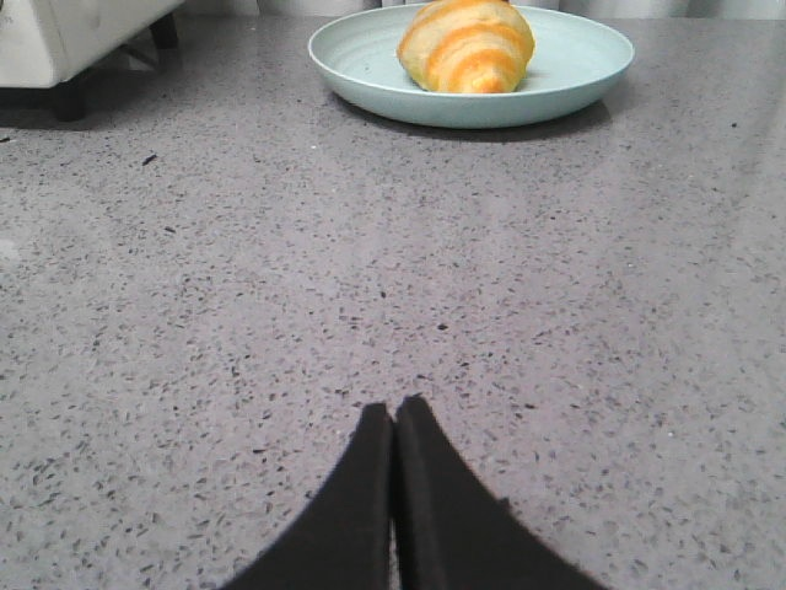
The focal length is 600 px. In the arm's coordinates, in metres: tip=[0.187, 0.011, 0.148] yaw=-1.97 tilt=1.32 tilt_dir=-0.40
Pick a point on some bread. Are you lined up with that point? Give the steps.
Bread: pixel (462, 46)
Spot straight below the gripper: (406, 561)
Offset right in the image ≈ 0.044 m
Offset up in the image ≈ 0.285 m
Image right, in the arm's axes = (cos(yaw), sin(yaw)) = (cos(-1.97), sin(-1.97)) = (-0.389, -0.921)
Image up, in the arm's axes = (-sin(yaw), cos(yaw)) = (0.921, -0.389)
Move = offset right * image right + offset up * image up = 0.044 * (-0.389, -0.921) + 0.285 * (0.921, -0.389) = (0.245, -0.151) m
Goal = tip + move = (0.187, 0.011) + (0.245, -0.151) = (0.432, -0.140) m
Length of the move = sqrt(0.245^2 + (-0.151)^2) = 0.288 m
Lined up (within 0.02 m)? 0.288 >= 0.02, so no
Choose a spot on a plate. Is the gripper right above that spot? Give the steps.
Plate: pixel (582, 55)
Spot straight below the gripper: (406, 561)
Offset right in the image ≈ 0.133 m
Offset up in the image ≈ 0.344 m
Image right, in the arm's axes = (cos(yaw), sin(yaw)) = (cos(-1.97), sin(-1.97)) = (-0.389, -0.921)
Image up, in the arm's axes = (-sin(yaw), cos(yaw)) = (0.921, -0.389)
Move = offset right * image right + offset up * image up = 0.133 * (-0.389, -0.921) + 0.344 * (0.921, -0.389) = (0.265, -0.256) m
Goal = tip + move = (0.187, 0.011) + (0.265, -0.256) = (0.452, -0.245) m
Length of the move = sqrt(0.265^2 + (-0.256)^2) = 0.368 m
Lined up (within 0.02 m)? 0.368 >= 0.02, so no
